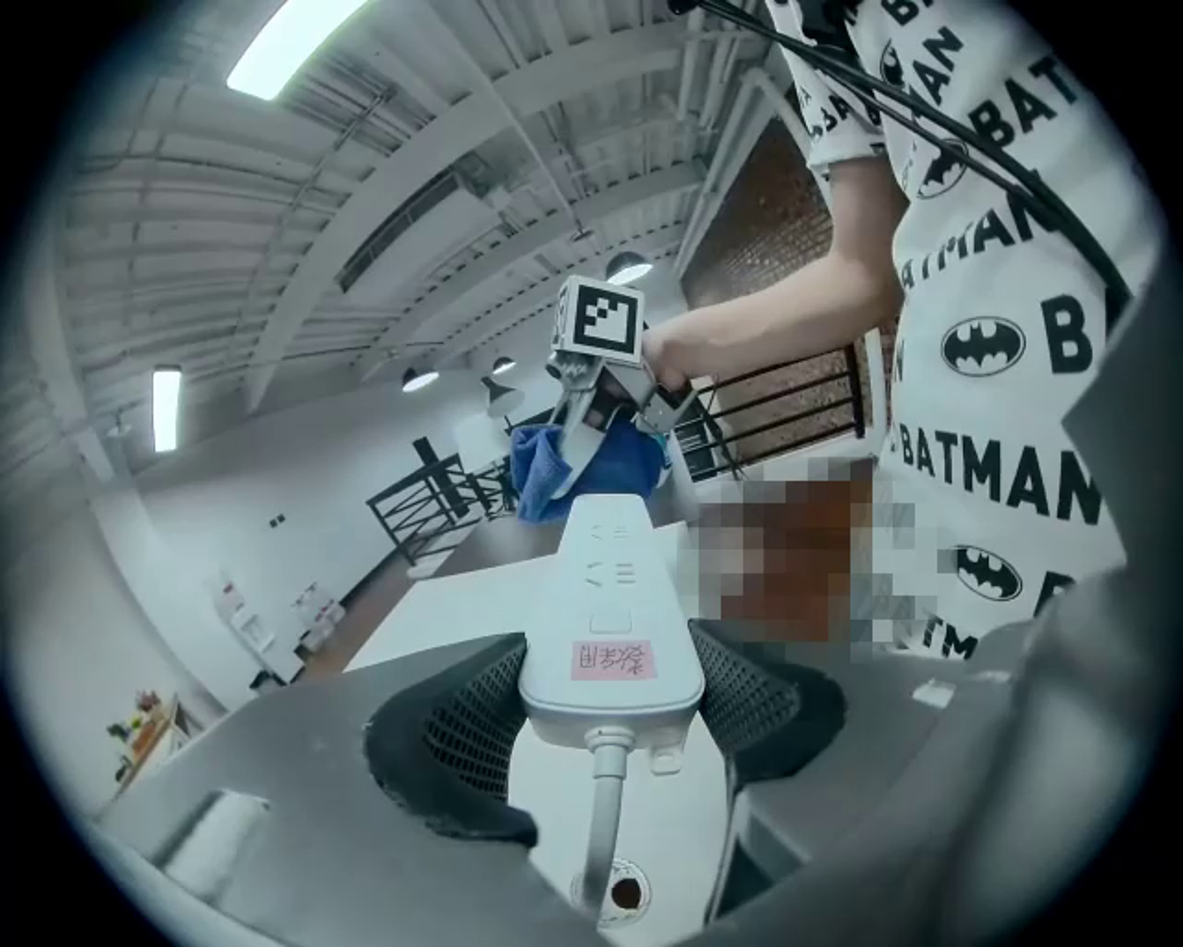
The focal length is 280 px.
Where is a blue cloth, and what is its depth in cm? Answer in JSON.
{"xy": [631, 459], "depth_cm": 25.3}
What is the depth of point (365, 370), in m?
3.446
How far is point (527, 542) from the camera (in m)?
0.707
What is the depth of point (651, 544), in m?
0.143
